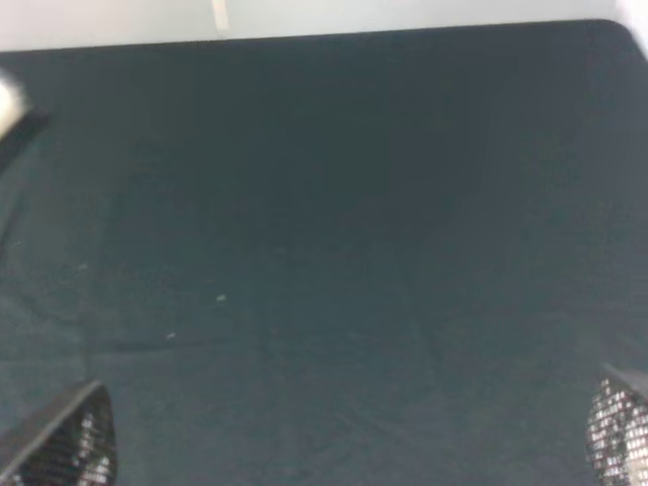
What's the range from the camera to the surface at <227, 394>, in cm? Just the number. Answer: 38.9
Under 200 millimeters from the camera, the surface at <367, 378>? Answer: no
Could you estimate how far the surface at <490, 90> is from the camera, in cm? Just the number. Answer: 58.2
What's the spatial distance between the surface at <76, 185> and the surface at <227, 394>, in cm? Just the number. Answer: 24.3
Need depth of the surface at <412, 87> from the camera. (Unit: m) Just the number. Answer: 0.591
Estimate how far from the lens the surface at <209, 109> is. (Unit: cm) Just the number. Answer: 58.1
